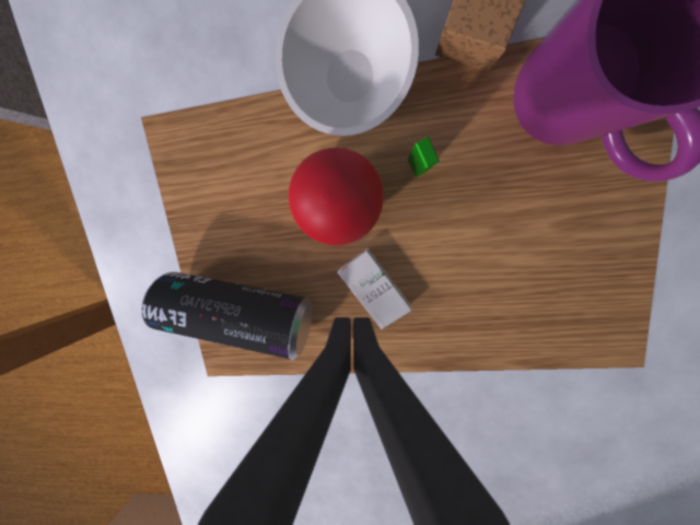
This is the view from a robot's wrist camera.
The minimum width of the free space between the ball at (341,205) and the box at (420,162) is 3 cm.
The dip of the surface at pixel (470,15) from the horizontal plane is 0 degrees.
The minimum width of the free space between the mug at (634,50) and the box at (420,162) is 7 cm.
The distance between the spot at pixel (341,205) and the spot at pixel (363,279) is 8 cm.
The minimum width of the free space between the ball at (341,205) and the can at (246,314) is 5 cm.
